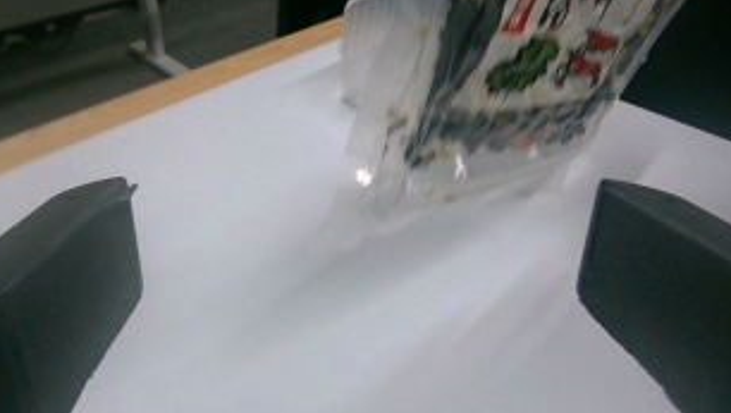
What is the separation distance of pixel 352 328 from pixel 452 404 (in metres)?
0.072

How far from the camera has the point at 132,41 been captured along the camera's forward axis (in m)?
1.973

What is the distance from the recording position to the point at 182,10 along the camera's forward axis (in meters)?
2.266

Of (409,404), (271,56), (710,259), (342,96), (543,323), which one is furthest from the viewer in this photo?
(271,56)

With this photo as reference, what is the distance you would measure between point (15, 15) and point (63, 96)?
27.8 cm

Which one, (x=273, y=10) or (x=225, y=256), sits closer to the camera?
(x=225, y=256)

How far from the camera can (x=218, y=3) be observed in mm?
2357

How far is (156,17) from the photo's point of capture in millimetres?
1772

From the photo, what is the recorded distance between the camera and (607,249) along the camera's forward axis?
3.82 inches

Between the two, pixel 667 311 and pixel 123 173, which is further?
pixel 123 173

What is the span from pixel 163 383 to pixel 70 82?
177.9 cm

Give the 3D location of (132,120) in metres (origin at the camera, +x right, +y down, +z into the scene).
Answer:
(-0.219, -0.081, 0.473)

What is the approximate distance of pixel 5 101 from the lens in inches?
62.32

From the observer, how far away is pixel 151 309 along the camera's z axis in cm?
30.5

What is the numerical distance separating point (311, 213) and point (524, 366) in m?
0.179

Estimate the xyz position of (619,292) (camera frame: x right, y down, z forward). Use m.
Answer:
(0.045, 0.015, 0.094)

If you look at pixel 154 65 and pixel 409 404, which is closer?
pixel 409 404

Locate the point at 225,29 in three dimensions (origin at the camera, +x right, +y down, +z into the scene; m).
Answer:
(-0.590, -0.740, 2.156)

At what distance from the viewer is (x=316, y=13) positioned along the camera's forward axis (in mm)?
1505

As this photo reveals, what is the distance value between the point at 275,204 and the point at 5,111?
158.5 centimetres

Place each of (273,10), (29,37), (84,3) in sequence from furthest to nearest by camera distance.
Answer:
1. (273,10)
2. (29,37)
3. (84,3)

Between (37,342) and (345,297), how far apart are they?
0.272 metres

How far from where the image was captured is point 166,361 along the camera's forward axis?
28.0cm
